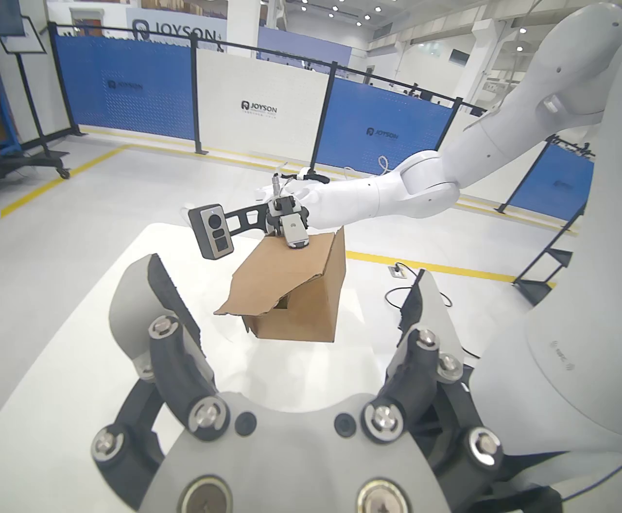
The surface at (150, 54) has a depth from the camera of 220.4 cm.
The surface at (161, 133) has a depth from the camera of 272.9 cm.
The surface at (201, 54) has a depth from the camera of 221.6 cm.
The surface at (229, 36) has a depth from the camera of 314.2 cm.
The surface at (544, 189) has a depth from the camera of 306.0 cm.
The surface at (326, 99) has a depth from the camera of 246.2 cm.
